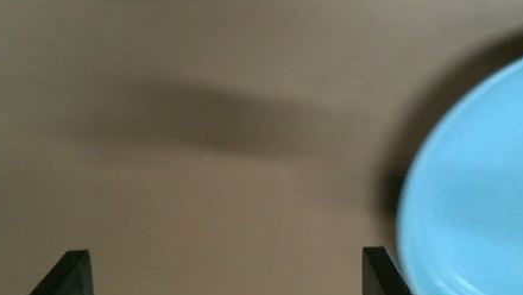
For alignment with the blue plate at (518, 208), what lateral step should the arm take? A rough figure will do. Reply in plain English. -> Estimate: 6 inches to the right.
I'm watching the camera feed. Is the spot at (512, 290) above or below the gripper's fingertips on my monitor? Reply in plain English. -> In the camera image, the spot at (512, 290) is below the gripper's fingertips.
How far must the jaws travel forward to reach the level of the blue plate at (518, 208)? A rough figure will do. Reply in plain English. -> Approximately 3 inches.
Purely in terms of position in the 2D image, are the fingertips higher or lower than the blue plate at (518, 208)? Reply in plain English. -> In the 2D image, the fingertips appear lower than the blue plate at (518, 208).
